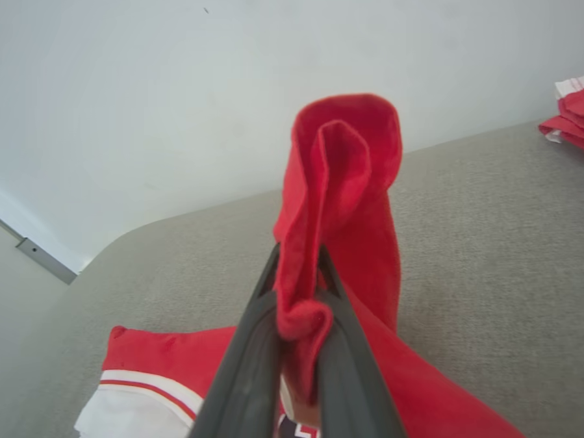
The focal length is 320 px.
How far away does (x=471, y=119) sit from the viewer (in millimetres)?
451

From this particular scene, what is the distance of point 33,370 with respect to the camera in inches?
14.43

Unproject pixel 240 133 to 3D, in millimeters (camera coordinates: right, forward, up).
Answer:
(-91, 576, 153)

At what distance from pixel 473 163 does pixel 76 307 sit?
0.486m

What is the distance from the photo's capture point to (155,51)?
517 mm

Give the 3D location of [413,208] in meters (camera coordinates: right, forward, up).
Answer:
(0.105, 0.271, 0.009)

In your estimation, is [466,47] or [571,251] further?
[466,47]

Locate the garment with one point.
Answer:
[337, 178]

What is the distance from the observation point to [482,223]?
0.227 m

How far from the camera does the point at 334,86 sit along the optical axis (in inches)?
18.68

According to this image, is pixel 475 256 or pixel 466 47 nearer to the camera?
pixel 475 256

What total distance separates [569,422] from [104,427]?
0.963 ft

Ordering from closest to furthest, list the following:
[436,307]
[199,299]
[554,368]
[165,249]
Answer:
[554,368], [436,307], [199,299], [165,249]

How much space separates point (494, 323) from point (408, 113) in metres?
0.373

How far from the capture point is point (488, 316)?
0.179 m

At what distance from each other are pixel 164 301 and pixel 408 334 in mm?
246

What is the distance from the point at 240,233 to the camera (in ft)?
1.189

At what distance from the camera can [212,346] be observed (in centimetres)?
25.2
